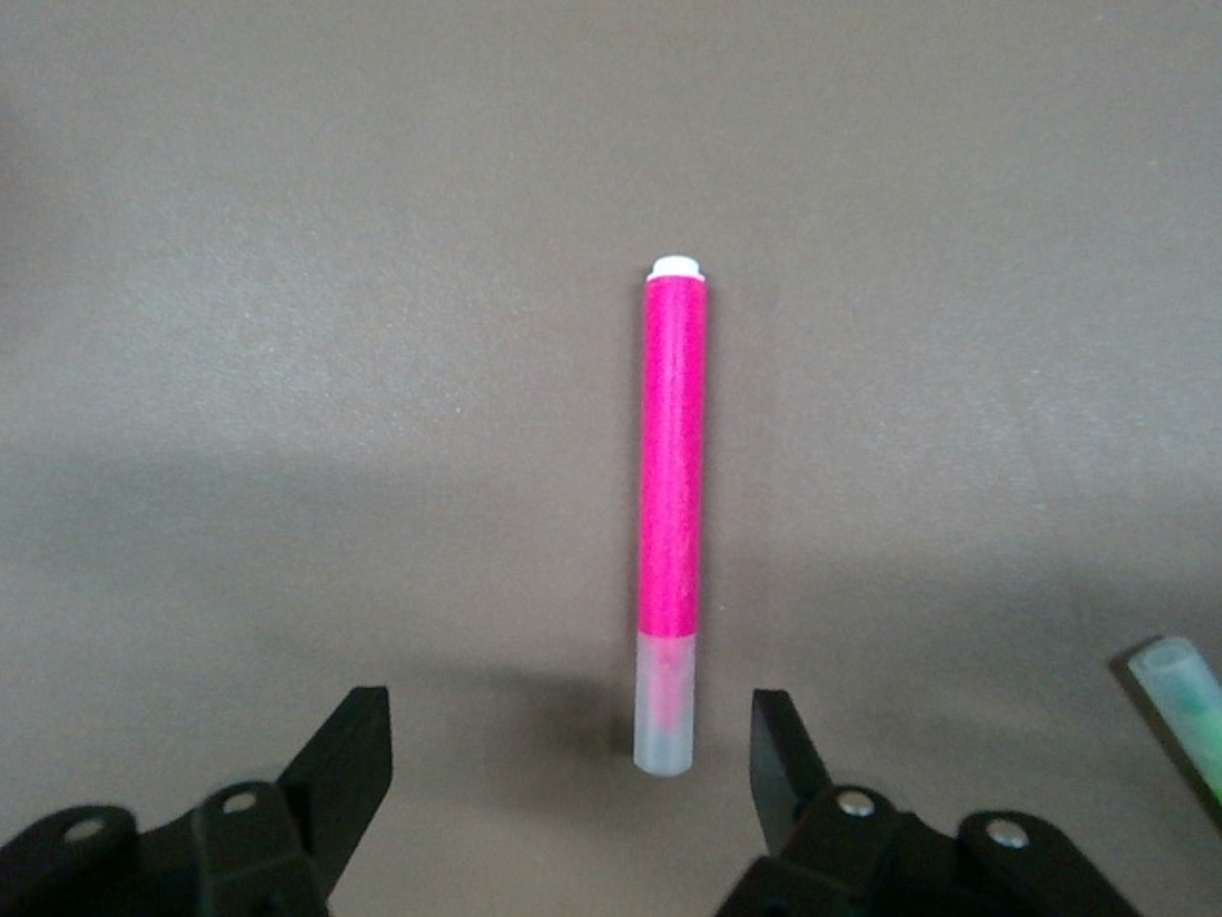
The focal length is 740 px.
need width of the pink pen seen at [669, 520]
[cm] 1.6 cm
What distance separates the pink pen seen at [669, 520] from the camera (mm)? 188 mm
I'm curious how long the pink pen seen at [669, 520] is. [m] 0.134 m
